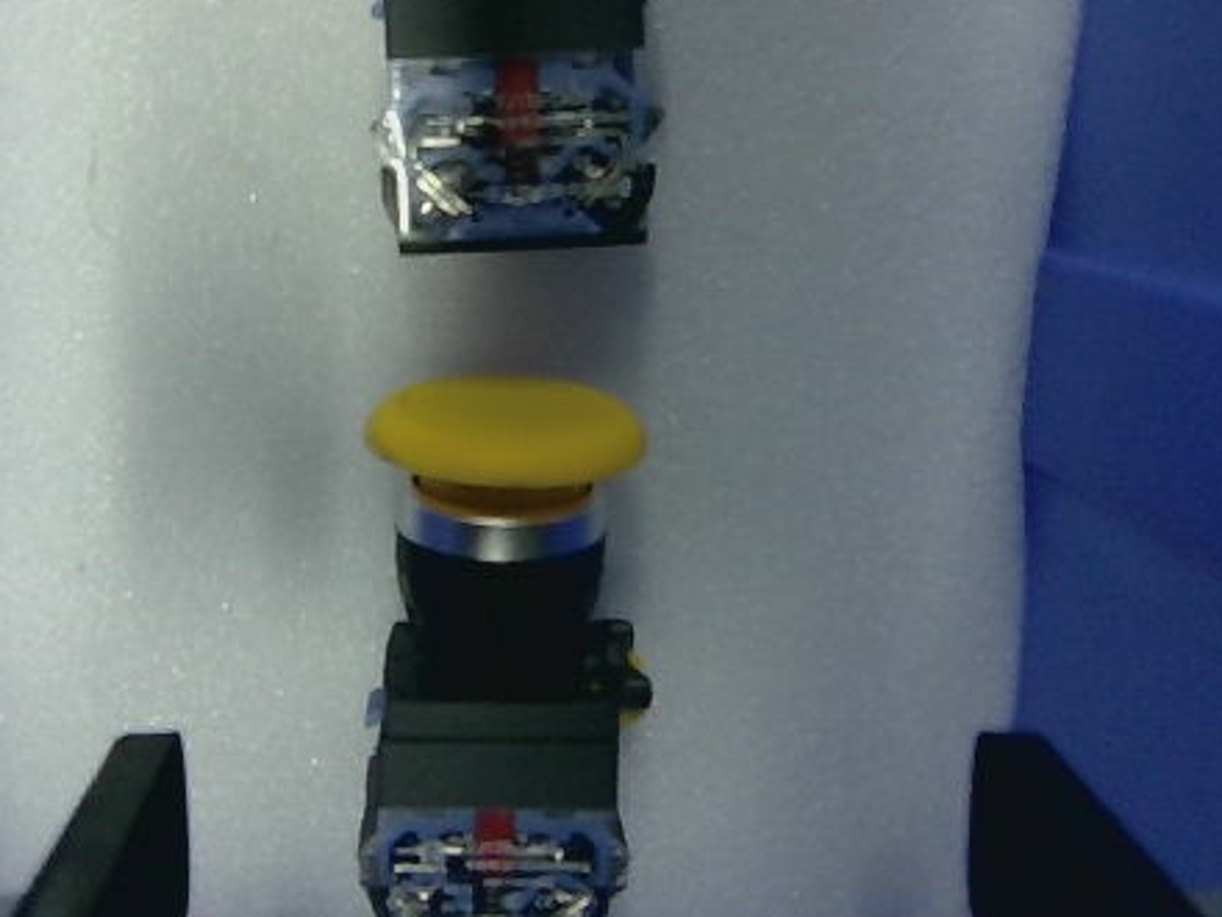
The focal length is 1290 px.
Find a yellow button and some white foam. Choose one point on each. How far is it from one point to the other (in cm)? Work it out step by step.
Yellow button: at (473, 429), depth ~ 17.3 cm
White foam: at (179, 307), depth ~ 19.5 cm
Offset in the image plane ~ 4.8 cm
Depth offset = 19.5 - 17.3 = 2.2 cm
Straight-line distance = sqrt(offset in the image plane**2 + depth offset**2) = sqrt(4.8**2 + 2.2**2) = 5.3 cm
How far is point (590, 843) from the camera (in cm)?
17.5
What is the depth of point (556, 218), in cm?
16.4
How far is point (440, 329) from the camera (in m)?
0.196
